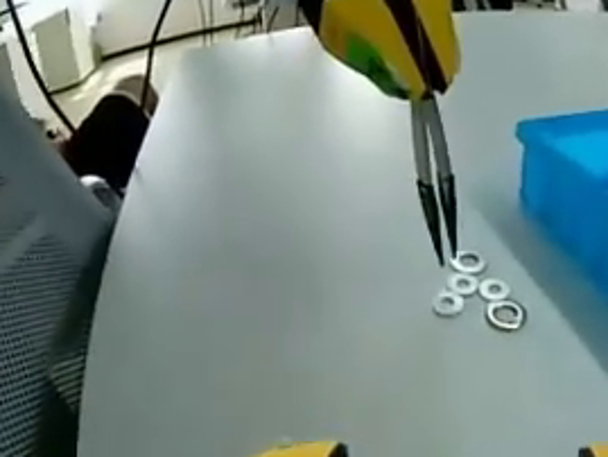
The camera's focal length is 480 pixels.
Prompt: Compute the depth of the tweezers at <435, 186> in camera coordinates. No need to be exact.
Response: From the viewpoint of this photo, the tweezers at <435, 186> is 19 cm away.

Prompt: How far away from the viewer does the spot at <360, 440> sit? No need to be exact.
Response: The camera is separated from the spot at <360, 440> by 17 cm.

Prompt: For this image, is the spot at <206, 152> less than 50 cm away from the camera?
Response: yes

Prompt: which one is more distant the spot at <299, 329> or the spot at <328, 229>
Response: Of the spot at <299, 329> and the spot at <328, 229>, the one farther from the camera is the spot at <328, 229>.

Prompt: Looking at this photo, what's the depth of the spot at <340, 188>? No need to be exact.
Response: The range from the camera to the spot at <340, 188> is 32 cm.

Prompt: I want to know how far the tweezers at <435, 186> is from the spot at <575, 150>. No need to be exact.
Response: The spot at <575, 150> lies at a distance from the tweezers at <435, 186> of about 14 cm.

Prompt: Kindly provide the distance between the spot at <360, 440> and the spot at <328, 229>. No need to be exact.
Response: Measured in 3D, the distance from the spot at <360, 440> to the spot at <328, 229> is 14 cm.

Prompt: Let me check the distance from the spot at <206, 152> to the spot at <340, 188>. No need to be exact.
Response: The 3D distance between the spot at <206, 152> and the spot at <340, 188> comes to 14 cm.

